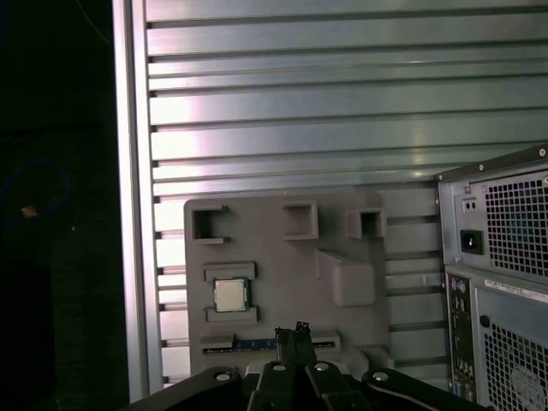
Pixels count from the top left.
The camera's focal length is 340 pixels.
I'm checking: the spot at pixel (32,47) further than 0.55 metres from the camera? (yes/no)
Yes.
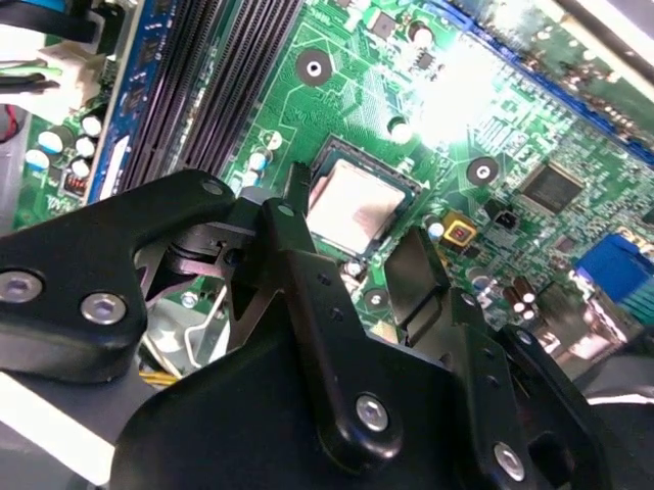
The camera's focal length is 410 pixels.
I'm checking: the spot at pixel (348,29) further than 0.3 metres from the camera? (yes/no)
No.
